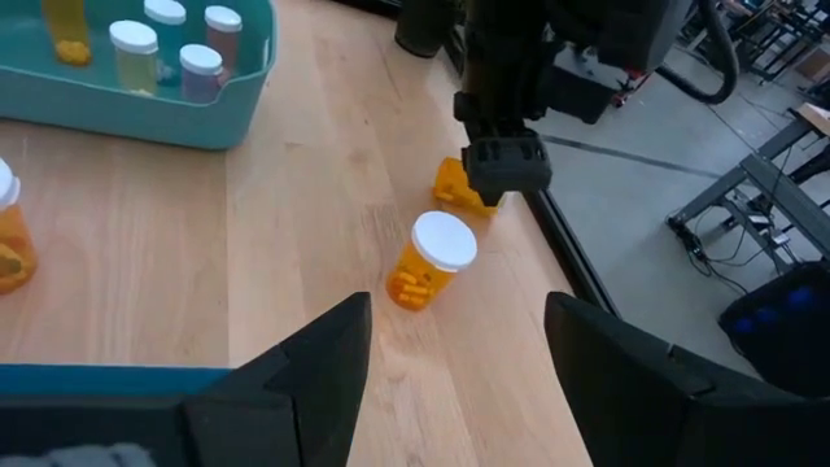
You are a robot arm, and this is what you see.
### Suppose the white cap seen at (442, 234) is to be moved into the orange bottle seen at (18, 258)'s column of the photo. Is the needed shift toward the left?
Yes

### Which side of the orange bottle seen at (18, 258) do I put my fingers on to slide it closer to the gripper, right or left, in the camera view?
Left

